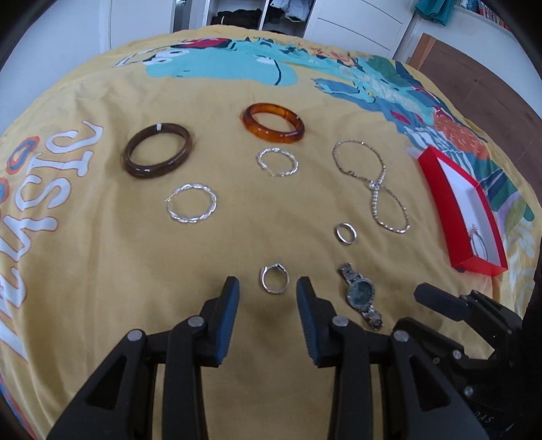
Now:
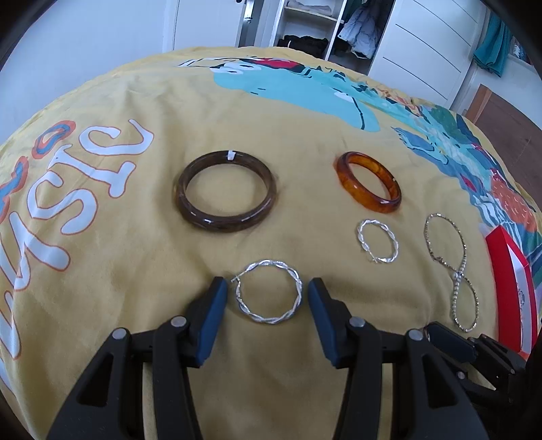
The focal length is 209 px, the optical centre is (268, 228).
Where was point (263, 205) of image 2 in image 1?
[182, 152]
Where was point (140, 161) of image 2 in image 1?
[96, 148]
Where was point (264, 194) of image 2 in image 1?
[183, 145]
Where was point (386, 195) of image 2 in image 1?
[291, 130]
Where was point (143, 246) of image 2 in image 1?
[106, 196]
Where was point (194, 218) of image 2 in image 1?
[137, 171]
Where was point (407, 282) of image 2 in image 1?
[309, 188]
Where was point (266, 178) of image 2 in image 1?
[185, 136]
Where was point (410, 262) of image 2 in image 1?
[313, 175]
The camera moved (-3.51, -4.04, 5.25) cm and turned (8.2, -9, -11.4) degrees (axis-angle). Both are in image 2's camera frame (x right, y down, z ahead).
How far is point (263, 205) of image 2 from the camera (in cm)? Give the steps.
Same point in image 1: (182, 152)
Lens distortion: too large to triangulate
Depth ~ 14.0 cm
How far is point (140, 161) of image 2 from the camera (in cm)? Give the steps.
Same point in image 1: (96, 148)
Lens distortion: too large to triangulate
Depth ~ 14.4 cm
